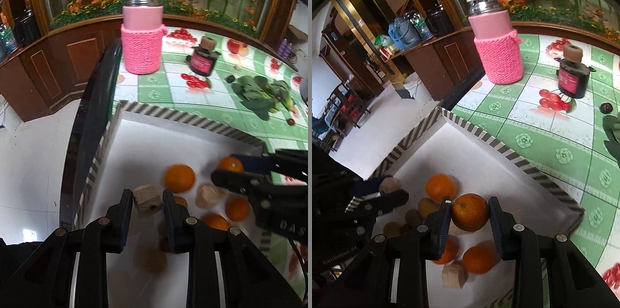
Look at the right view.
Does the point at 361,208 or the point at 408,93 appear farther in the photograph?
the point at 408,93

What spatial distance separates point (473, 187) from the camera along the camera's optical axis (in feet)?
0.55

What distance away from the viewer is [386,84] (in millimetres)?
3072

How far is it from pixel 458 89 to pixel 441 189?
22.0 centimetres

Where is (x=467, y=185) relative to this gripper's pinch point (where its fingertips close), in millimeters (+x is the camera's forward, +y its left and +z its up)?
(45, 2, 8)

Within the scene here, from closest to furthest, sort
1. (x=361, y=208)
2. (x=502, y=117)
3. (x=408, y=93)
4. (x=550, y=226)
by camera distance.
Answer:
(x=361, y=208), (x=550, y=226), (x=502, y=117), (x=408, y=93)

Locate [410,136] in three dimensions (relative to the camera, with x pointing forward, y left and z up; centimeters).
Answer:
(19.9, 7.9, 2.6)

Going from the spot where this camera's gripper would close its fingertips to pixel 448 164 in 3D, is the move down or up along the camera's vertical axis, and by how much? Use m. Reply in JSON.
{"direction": "up", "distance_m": 0.030}

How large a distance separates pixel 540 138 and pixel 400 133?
5.577 ft

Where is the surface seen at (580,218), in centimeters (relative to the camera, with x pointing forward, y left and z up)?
(8.9, -10.1, -5.5)

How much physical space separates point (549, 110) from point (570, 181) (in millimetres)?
114

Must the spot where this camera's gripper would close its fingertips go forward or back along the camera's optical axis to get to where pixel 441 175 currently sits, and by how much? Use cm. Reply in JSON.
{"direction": "forward", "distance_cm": 3.1}

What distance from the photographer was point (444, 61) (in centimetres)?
107.7

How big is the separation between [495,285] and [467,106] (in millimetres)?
270

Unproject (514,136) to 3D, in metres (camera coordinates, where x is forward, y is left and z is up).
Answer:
(0.193, -0.067, 0.025)

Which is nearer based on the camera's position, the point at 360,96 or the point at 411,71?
the point at 411,71

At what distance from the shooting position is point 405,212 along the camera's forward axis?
0.579 ft

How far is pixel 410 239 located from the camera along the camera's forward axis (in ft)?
0.21

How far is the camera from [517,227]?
0.07m

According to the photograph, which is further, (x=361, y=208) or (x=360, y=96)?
(x=360, y=96)

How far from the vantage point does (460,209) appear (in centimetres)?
10.3

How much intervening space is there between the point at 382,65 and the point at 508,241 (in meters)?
2.20

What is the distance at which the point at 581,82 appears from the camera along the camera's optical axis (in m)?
0.16

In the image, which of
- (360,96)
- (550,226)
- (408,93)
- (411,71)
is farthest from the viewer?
(360,96)

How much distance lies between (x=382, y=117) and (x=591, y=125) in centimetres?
251.6

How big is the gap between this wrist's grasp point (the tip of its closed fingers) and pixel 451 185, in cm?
3.5

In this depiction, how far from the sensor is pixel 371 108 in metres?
2.56
